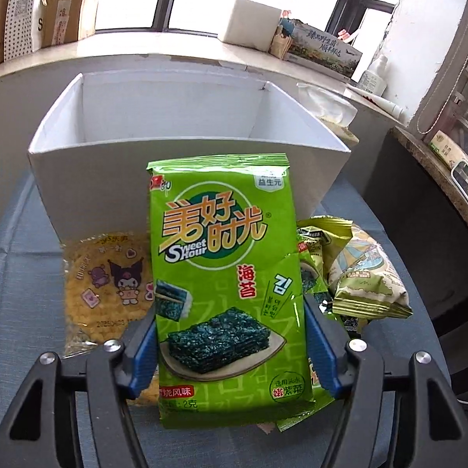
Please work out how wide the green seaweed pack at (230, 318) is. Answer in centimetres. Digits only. 6.5
